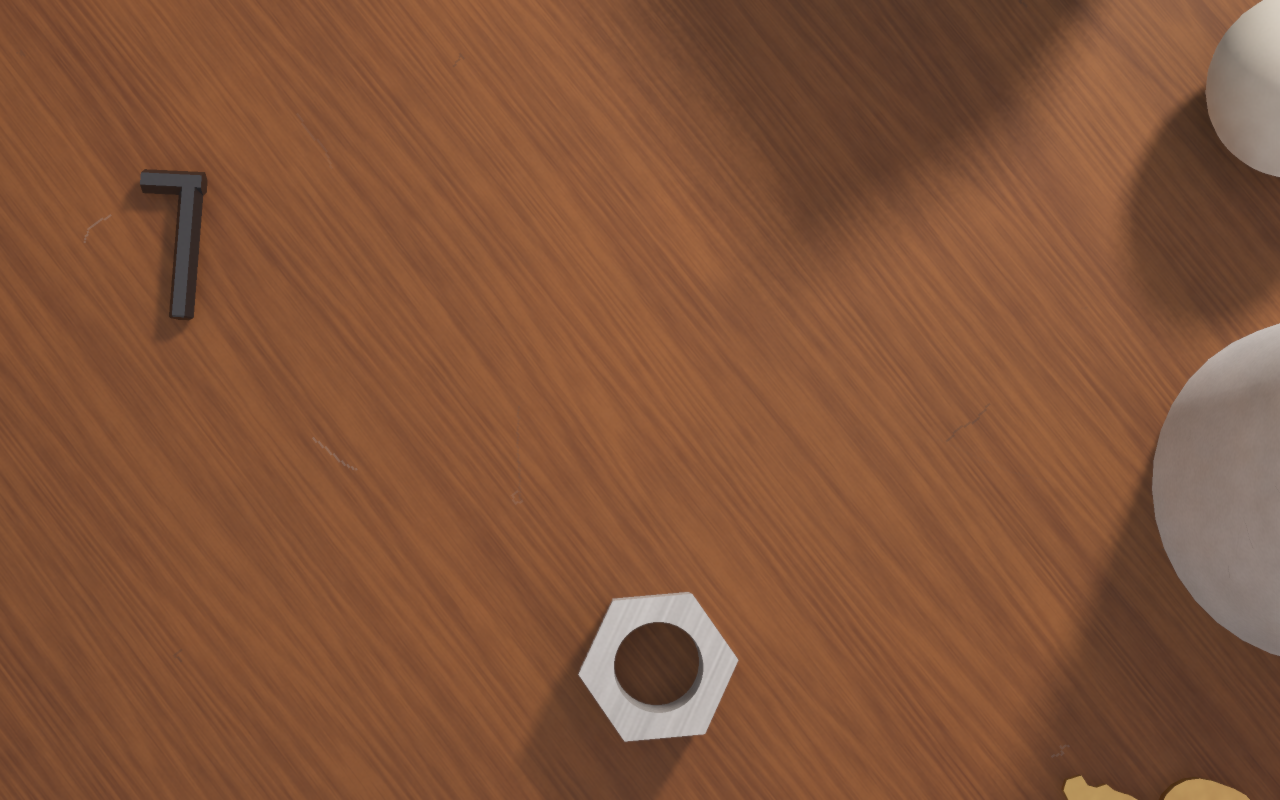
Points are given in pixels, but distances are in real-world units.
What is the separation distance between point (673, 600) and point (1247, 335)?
0.16m

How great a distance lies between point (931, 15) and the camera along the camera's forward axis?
36.9cm

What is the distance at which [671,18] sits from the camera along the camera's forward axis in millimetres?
368

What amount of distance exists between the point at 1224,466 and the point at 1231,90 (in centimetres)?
9.0

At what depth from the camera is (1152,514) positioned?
0.36m

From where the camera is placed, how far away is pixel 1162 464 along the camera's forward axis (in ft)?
1.16

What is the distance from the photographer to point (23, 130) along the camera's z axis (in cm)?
36.1

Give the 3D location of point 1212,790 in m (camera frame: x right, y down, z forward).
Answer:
(0.137, 0.094, 0.347)

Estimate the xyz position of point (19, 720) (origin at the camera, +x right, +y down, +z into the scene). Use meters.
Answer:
(-0.148, 0.077, 0.346)

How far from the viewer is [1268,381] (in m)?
0.31

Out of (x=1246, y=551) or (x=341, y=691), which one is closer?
(x=1246, y=551)

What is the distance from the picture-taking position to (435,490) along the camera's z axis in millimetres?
354

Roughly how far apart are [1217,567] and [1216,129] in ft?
0.35

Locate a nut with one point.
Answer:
(684, 708)

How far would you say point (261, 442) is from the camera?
354 mm

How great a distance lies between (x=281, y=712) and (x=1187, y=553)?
219 millimetres

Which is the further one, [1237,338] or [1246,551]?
[1237,338]
